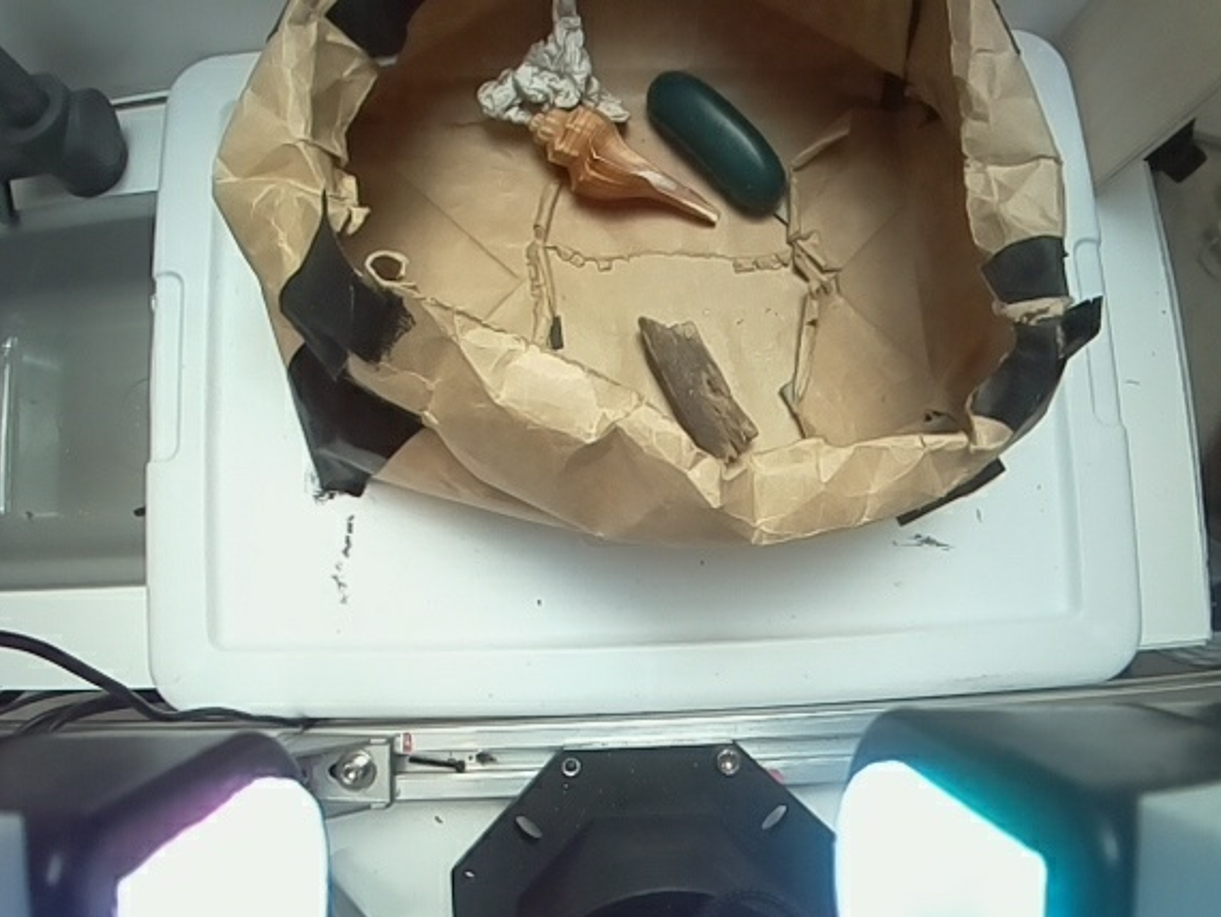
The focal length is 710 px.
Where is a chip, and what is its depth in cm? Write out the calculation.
Pixel: (692, 384)
Edge pixels: (668, 402), (721, 370)
Apparent size = √((721 - 668)² + (402 - 370)²) = 62 px
Physical size ≈ 2.5 cm
Distance from the camera = focal length · physical size / apparent size = 710 · 2.5 / 62 = 28.6 cm
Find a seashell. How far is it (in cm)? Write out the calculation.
Pixel: (605, 153)
Edge pixels: (598, 202), (638, 154)
Apparent size = √((638 - 598)² + (202 - 154)²) = 62 px
Physical size ≈ 2.5 cm
Distance from the camera = focal length · physical size / apparent size = 710 · 2.5 / 62 = 28.6 cm
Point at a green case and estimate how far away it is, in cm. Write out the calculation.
Pixel: (716, 140)
Edge pixels: (654, 79), (780, 205)
Apparent size = √((780 - 654)² + (205 - 79)²) = 178 px
Physical size ≈ 7.7 cm
Distance from the camera = focal length · physical size / apparent size = 710 · 7.7 / 178 = 30.7 cm
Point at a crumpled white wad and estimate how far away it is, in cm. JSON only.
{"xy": [547, 82], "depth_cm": 27.8}
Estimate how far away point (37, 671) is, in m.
0.296
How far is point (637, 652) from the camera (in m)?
0.286
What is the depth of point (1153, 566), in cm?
28.6
